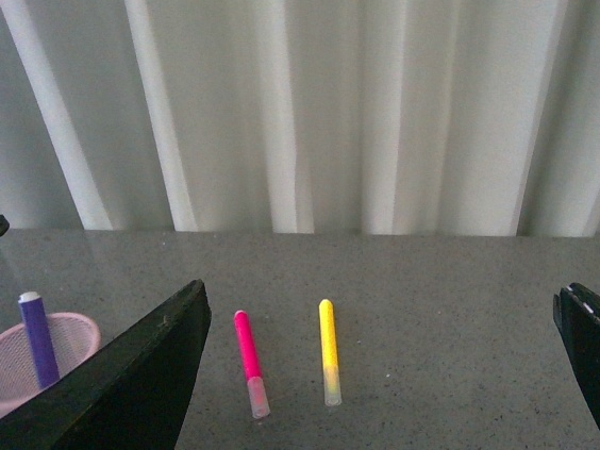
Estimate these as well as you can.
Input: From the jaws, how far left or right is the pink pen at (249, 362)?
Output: Left 10.0cm
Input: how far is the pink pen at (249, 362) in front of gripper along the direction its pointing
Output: 20.8cm
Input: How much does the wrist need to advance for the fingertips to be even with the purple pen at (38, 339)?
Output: 15.6cm
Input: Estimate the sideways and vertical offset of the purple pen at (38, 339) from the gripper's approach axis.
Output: Left 24.8cm; down 19.3cm
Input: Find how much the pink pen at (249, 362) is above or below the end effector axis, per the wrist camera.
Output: Down 28.2cm
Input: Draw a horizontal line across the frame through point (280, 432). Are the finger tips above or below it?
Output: Above
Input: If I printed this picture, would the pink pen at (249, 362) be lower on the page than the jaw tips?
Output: Yes
